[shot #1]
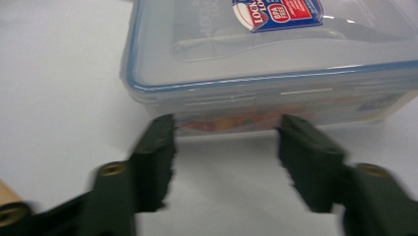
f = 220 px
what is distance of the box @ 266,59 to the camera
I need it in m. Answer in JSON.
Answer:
{"result_m": 0.116}
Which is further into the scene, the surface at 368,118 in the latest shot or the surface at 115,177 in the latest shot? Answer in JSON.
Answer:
{"result": "surface at 368,118 in the latest shot"}
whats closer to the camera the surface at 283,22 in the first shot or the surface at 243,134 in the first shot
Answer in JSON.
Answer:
{"result": "surface at 283,22 in the first shot"}
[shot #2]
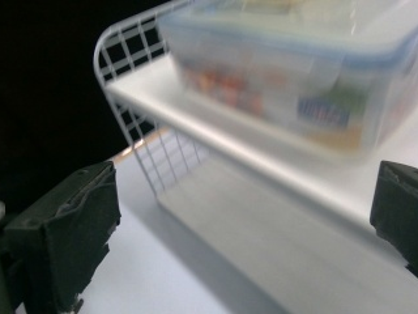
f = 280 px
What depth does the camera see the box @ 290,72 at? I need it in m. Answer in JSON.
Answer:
{"result_m": 0.172}
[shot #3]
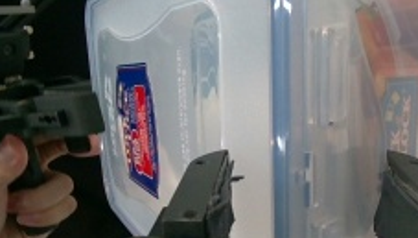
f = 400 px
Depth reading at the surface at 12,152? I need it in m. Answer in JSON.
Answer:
{"result_m": 0.271}
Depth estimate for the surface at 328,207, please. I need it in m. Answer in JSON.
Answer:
{"result_m": 0.093}
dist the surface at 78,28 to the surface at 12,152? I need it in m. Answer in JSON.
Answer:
{"result_m": 0.933}
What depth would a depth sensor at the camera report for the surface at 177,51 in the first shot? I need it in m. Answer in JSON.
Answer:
{"result_m": 0.124}
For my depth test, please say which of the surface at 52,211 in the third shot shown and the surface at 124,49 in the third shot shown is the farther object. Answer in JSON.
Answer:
{"result": "surface at 52,211 in the third shot shown"}
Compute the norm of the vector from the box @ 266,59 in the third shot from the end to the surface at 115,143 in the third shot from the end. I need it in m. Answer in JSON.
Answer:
{"result_m": 0.133}
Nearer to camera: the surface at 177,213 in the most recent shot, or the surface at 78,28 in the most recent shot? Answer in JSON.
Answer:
{"result": "surface at 177,213 in the most recent shot"}
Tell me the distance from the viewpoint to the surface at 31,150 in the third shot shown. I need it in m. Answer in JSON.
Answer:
{"result_m": 0.306}
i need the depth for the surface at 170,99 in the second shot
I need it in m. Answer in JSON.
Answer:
{"result_m": 0.276}
